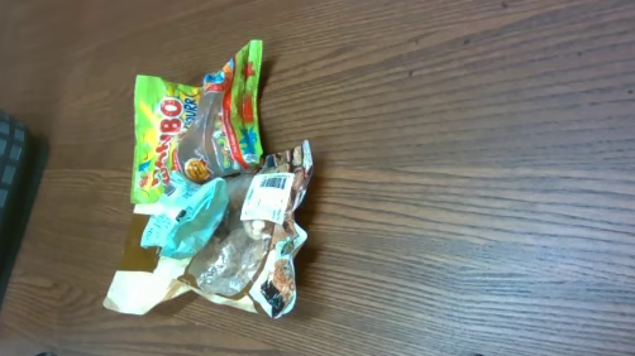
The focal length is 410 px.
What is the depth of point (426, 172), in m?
0.314
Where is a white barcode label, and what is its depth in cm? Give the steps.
Pixel: (266, 197)
Edge pixels: (262, 219), (272, 173)
Size in the image = sqrt((272 - 262)^2 + (219 - 173)^2) = 47 px
Actual size: about 4.2 cm
Depth = focal length * actual size / size in the image = 410 * 4.2 / 47 = 36.6 cm
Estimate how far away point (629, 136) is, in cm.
25.0
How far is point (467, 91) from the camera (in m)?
0.311
